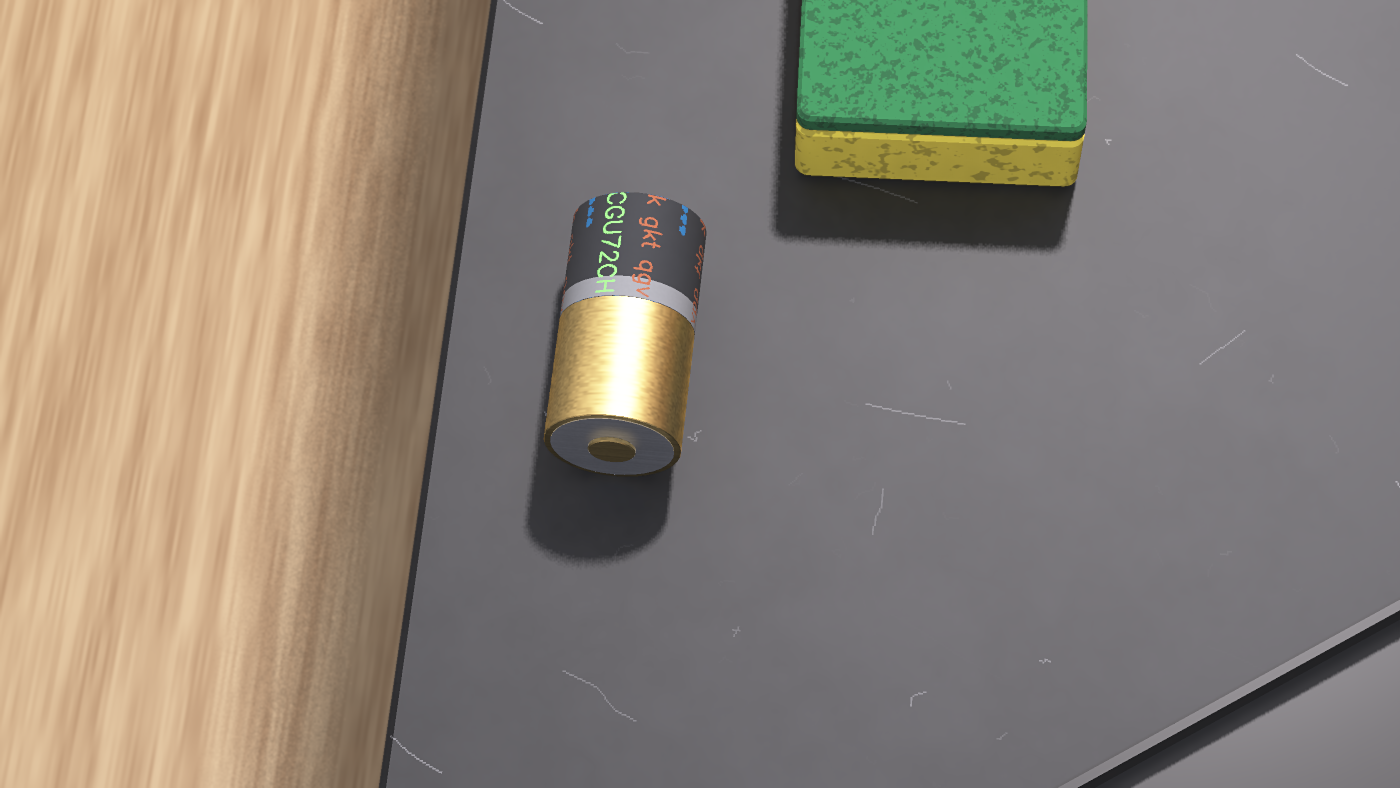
### Can the hand, opened 5 cm, get around the battery at x=626, y=335? Return a boolean.
true

### Work out how long the battery at x=626, y=335 is. A rough figure will do.
7 cm

